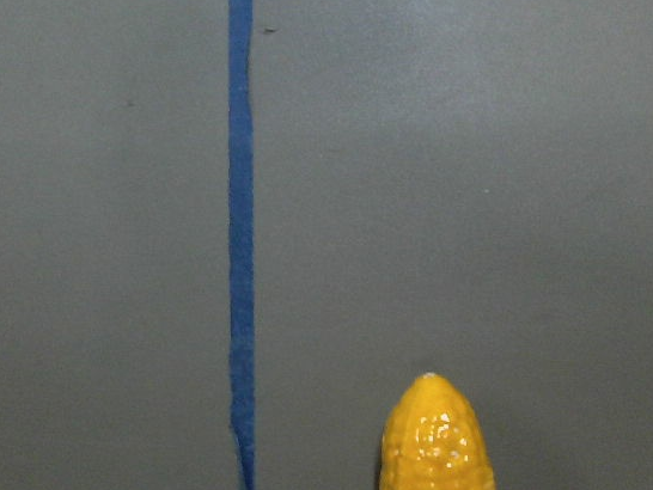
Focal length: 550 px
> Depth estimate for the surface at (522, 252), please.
21.2 cm or so.
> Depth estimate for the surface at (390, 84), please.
21.8 cm or so.
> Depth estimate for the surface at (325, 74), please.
22.0 cm or so.
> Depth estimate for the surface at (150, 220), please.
22.2 cm or so.
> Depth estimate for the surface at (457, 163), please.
21.5 cm or so.
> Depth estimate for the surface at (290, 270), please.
21.7 cm or so.
